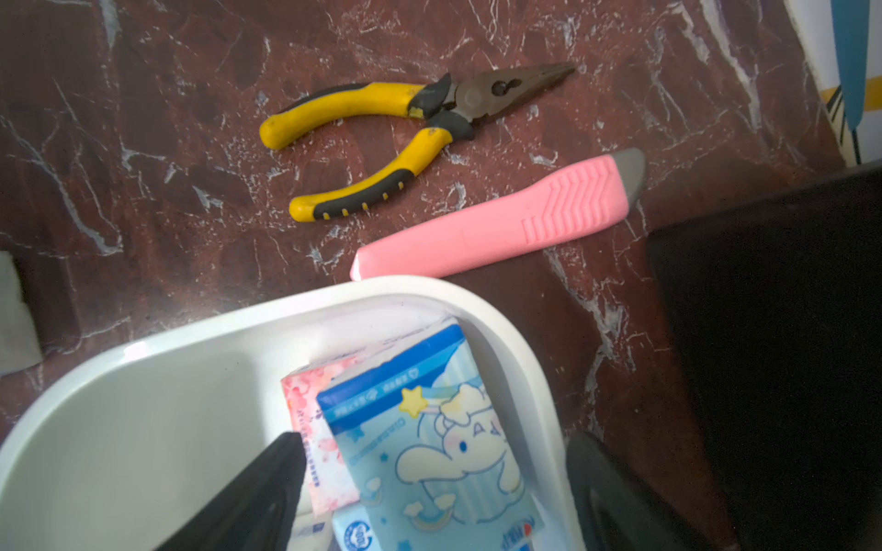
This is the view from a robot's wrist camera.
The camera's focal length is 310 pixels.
What would the camera-frame (x forward, y left, z up) coordinates of the light blue cartoon pack be, in cm, if you shifted the origin to the gripper's fingertips?
=> 0.4, 0.8, 0.7
Give the long pink bar's coordinates in the camera frame, in cm, with axes x forward, y left, z up.
=> 15.3, -7.0, 3.1
